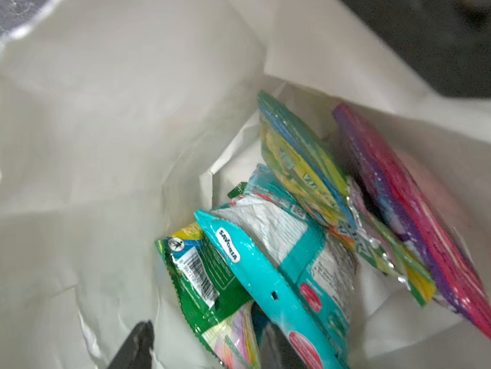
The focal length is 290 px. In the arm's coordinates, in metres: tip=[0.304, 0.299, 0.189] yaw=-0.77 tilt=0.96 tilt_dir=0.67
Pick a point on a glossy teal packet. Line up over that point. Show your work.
Glossy teal packet: pixel (277, 291)
Where the gripper would land: (170, 334)
Gap right in the picture ~ 0.056 m
Gap up in the picture ~ 0.022 m
Picture right, in the arm's axes = (cos(yaw), sin(yaw)) = (cos(-0.77), sin(-0.77)) = (0.718, -0.696)
Picture up, in the arm's axes = (-sin(yaw), cos(yaw)) = (0.696, 0.718)
Move = gap right * picture right + gap up * picture up = 0.056 * (0.718, -0.696) + 0.022 * (0.696, 0.718) = (0.056, -0.023) m
Target = tip + move = (0.304, 0.299) + (0.056, -0.023) = (0.360, 0.276) m
Distance to move = sqrt(0.056**2 + (-0.023)**2) = 0.061 m
Lined up to begin with (within 0.02 m)? 0.061 >= 0.02, so no
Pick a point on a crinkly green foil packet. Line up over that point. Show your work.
Crinkly green foil packet: pixel (201, 274)
Where the gripper would land: (170, 334)
Gap right in the picture ~ 0.012 m
Gap up in the picture ~ 0.034 m
Picture right, in the arm's axes = (cos(yaw), sin(yaw)) = (cos(-0.77), sin(-0.77)) = (0.718, -0.696)
Picture up, in the arm's axes = (-sin(yaw), cos(yaw)) = (0.696, 0.718)
Move = gap right * picture right + gap up * picture up = 0.012 * (0.718, -0.696) + 0.034 * (0.696, 0.718) = (0.032, 0.016) m
Target = tip + move = (0.304, 0.299) + (0.032, 0.016) = (0.336, 0.315) m
Distance to move = sqrt(0.032**2 + 0.016**2) = 0.036 m
Lined up to begin with (within 0.02 m)? 0.036 >= 0.02, so no
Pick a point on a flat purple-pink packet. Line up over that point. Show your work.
Flat purple-pink packet: pixel (413, 215)
Where the gripper would land: (170, 334)
Gap right in the picture ~ 0.099 m
Gap up in the picture ~ 0.049 m
Picture right, in the arm's axes = (cos(yaw), sin(yaw)) = (cos(-0.77), sin(-0.77)) = (0.718, -0.696)
Picture up, in the arm's axes = (-sin(yaw), cos(yaw)) = (0.696, 0.718)
Move = gap right * picture right + gap up * picture up = 0.099 * (0.718, -0.696) + 0.049 * (0.696, 0.718) = (0.105, -0.034) m
Target = tip + move = (0.304, 0.299) + (0.105, -0.034) = (0.409, 0.265) m
Distance to move = sqrt(0.105**2 + (-0.034)**2) = 0.110 m
Lined up to begin with (within 0.02 m)? 0.110 >= 0.02, so no
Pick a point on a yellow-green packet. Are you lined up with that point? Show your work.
Yellow-green packet: pixel (300, 161)
Where the gripper would land: (170, 334)
Gap right in the picture ~ 0.056 m
Gap up in the picture ~ 0.082 m
Picture right, in the arm's axes = (cos(yaw), sin(yaw)) = (cos(-0.77), sin(-0.77)) = (0.718, -0.696)
Picture up, in the arm's axes = (-sin(yaw), cos(yaw)) = (0.696, 0.718)
Move = gap right * picture right + gap up * picture up = 0.056 * (0.718, -0.696) + 0.082 * (0.696, 0.718) = (0.097, 0.020) m
Target = tip + move = (0.304, 0.299) + (0.097, 0.020) = (0.401, 0.319) m
Distance to move = sqrt(0.097**2 + 0.020**2) = 0.099 m
Lined up (within 0.02 m)? 0.099 >= 0.02, so no
